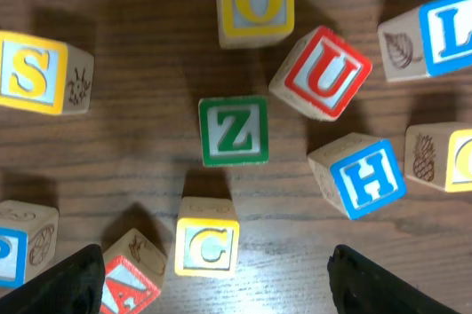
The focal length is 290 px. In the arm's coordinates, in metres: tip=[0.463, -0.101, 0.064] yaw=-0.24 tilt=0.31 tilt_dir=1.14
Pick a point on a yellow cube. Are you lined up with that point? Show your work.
Yellow cube: at (207, 223)
Spot straight below the gripper: (207, 219)
Offset right in the image: about 0.000 m
Offset up in the image: about -0.002 m
Image right, in the arm's axes = (cos(yaw), sin(yaw)) = (cos(-0.24), sin(-0.24)) = (0.971, -0.238)
Image up, in the arm's axes = (-sin(yaw), cos(yaw)) = (0.238, 0.971)
Move = offset right * image right + offset up * image up = 0.000 * (0.971, -0.238) + (-0.002) * (0.238, 0.971) = (0.000, -0.002) m
Goal = tip + move = (0.463, -0.101) + (0.000, -0.002) = (0.463, -0.103) m
Length of the move = sqrt(0.000^2 + (-0.002)^2) = 0.002 m
Lined up (within 0.02 m)? 0.002 < 0.02, so yes
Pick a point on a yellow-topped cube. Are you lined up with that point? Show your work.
Yellow-topped cube: at (44, 69)
Spot straight below the gripper: (207, 219)
Offset right in the image: about -0.069 m
Offset up in the image: about 0.066 m
Image right, in the arm's axes = (cos(yaw), sin(yaw)) = (cos(-0.24), sin(-0.24)) = (0.971, -0.238)
Image up, in the arm's axes = (-sin(yaw), cos(yaw)) = (0.238, 0.971)
Move = offset right * image right + offset up * image up = -0.069 * (0.971, -0.238) + 0.066 * (0.238, 0.971) = (-0.051, 0.081) m
Goal = tip + move = (0.463, -0.101) + (-0.051, 0.081) = (0.412, -0.020) m
Length of the move = sqrt((-0.051)^2 + 0.081^2) = 0.096 m
Lined up (within 0.02 m)? 0.096 >= 0.02, so no
